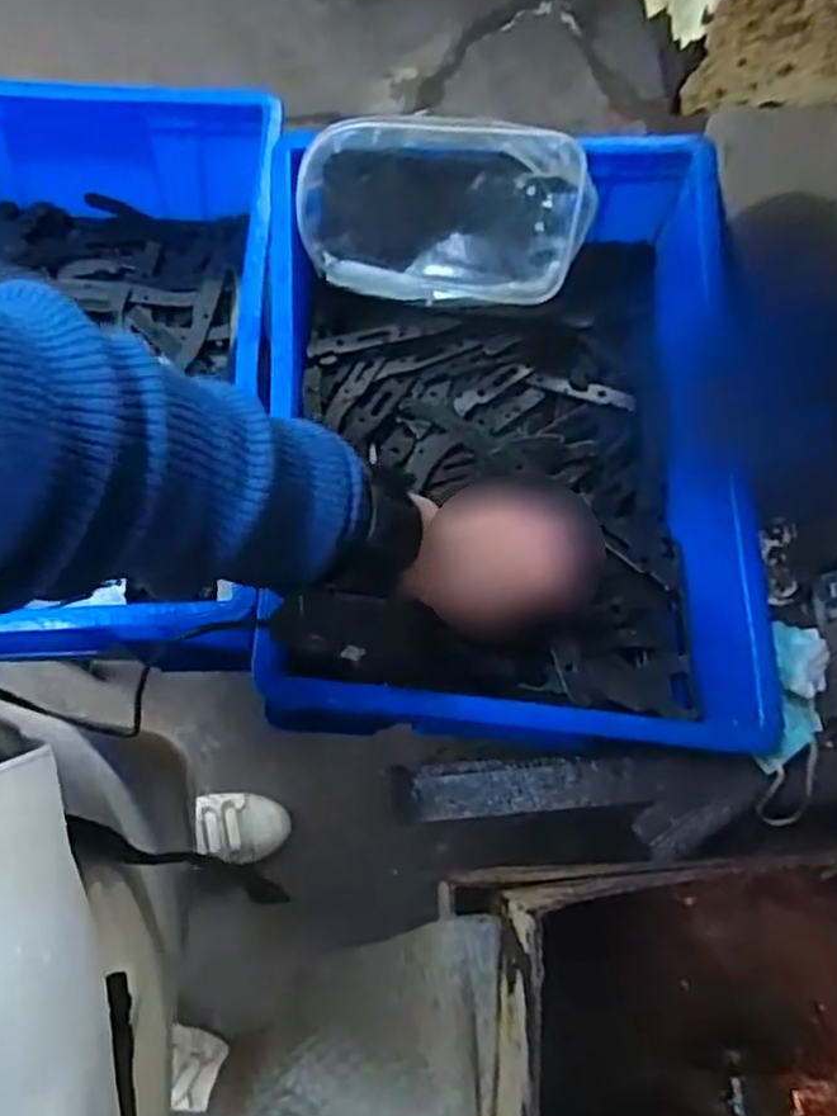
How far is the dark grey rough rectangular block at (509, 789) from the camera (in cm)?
52.8
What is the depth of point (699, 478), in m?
0.525
